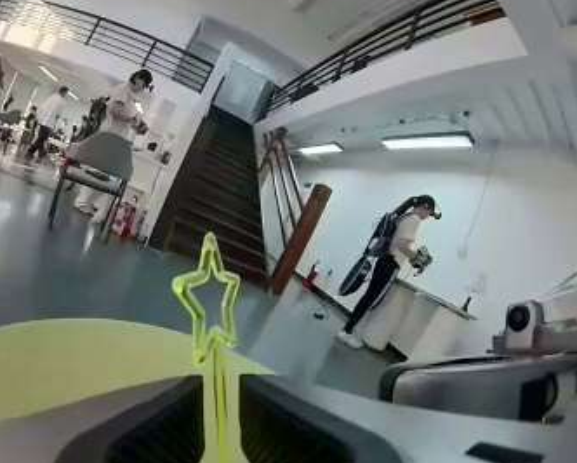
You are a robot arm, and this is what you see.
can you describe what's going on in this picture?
a gripper holds up a yellow-green stick with a star outline on top in a bright two-level room, with a dark staircase in the middle and people wearing headgear and backpacks working on either side.

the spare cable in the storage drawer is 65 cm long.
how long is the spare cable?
the spare cable is 65 cm long.

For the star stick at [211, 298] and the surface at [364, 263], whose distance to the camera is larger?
surface at [364, 263]

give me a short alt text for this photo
gripper view of a workspace with a staircase

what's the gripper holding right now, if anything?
a yellow-green star-topped stick

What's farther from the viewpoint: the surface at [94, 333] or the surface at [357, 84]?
surface at [357, 84]

